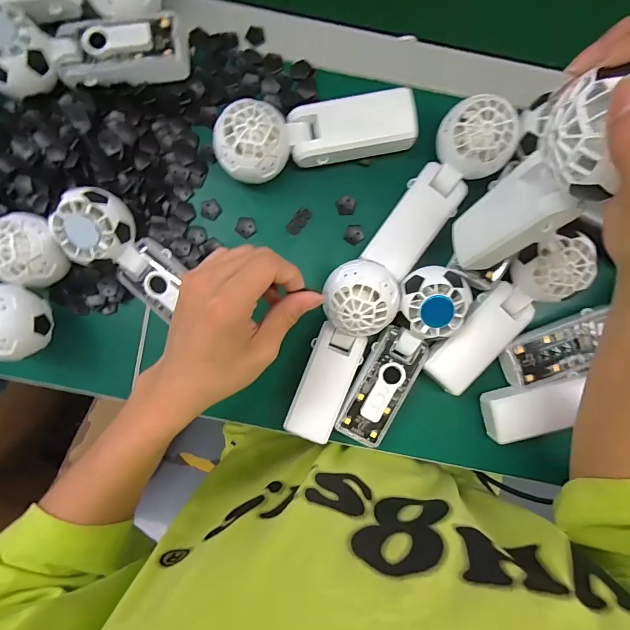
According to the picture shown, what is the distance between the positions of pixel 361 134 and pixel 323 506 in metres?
0.309

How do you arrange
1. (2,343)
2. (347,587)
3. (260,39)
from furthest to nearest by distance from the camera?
(260,39) → (2,343) → (347,587)

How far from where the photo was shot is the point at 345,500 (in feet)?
0.896

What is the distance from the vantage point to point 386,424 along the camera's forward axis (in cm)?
34.7

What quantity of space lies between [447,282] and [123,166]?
30.4 centimetres

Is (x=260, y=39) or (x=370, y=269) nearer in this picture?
(x=370, y=269)

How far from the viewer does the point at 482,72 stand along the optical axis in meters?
0.398

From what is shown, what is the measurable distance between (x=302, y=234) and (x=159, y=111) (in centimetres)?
16.9

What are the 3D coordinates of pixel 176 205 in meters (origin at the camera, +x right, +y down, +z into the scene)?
(-0.133, -0.103, 0.371)

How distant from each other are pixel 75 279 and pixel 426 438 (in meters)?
0.378

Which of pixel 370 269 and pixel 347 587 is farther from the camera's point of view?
pixel 370 269

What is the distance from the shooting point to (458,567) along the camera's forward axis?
0.211m

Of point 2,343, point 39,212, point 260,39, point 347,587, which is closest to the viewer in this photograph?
point 347,587

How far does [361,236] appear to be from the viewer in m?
0.375

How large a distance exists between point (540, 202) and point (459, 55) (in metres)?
0.236

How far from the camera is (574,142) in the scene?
18.7 centimetres

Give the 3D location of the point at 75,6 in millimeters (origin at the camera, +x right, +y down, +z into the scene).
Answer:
(-205, -261, 344)

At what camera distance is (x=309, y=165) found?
1.163 ft

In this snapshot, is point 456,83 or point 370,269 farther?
point 456,83

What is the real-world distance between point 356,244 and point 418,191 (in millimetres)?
72

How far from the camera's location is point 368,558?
0.698 feet

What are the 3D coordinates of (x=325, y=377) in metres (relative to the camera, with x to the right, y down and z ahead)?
(0.010, 0.059, 0.344)

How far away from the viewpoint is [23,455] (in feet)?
3.060
